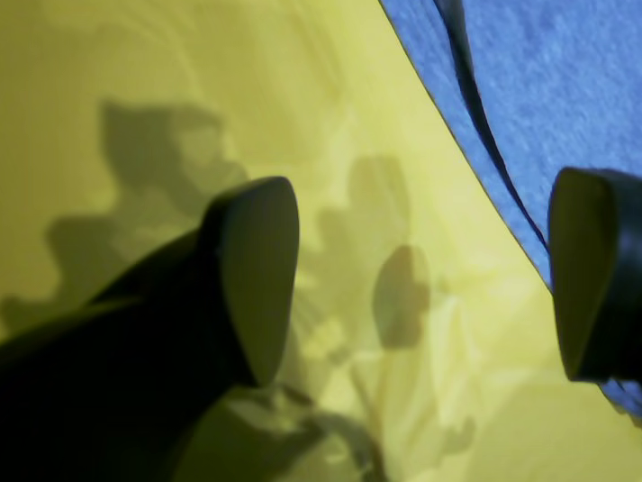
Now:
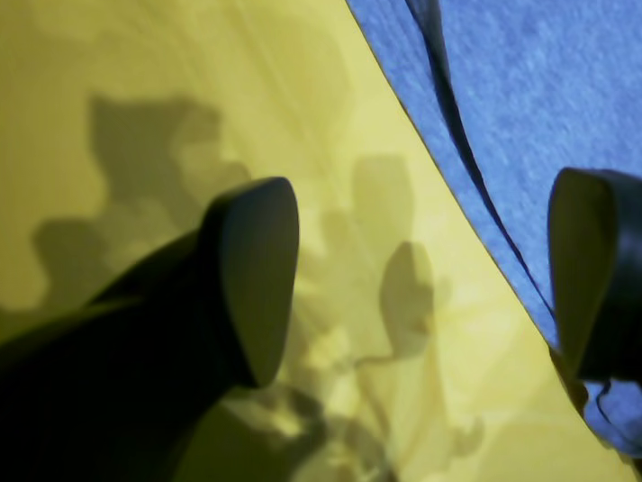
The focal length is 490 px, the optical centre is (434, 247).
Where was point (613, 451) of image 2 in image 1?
[625, 415]
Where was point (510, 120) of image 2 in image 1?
[530, 109]
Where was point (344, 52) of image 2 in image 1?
[377, 46]
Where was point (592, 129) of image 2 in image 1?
[606, 116]
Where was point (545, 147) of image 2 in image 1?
[563, 134]
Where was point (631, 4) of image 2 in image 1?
out of view
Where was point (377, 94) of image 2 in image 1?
[407, 84]
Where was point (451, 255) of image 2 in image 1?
[474, 233]
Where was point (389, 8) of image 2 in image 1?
[418, 5]
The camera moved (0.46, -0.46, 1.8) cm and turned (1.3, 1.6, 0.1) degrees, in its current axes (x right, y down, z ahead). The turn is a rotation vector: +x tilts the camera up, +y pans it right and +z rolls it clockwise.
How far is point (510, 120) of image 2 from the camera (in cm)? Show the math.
Same point in image 1: (530, 109)
Lens distortion: small
Corrected for the turn = (530, 109) rotated by (-1.3, -1.6, -0.1) degrees = (515, 121)
Disparity in x = 515 - 510 = 5 px, too small to triangulate
Depth by eye ≈ 20.7 cm
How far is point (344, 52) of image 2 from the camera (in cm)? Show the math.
Same point in image 1: (377, 46)
Lens distortion: small
Corrected for the turn = (377, 46) rotated by (-1.3, -1.6, -0.1) degrees = (363, 58)
Disparity in x = 363 - 344 = 19 px
Pixels from centre = 363 - 434 = -71 px
Depth = (focal length * move right - pixels from centre * move ahead) / disparity = (490 * 0.46 - (-71) * 1.8) / 19 = (225.4 - (-127.8)) / 19 = 353.2 / 19 = 18.6 cm
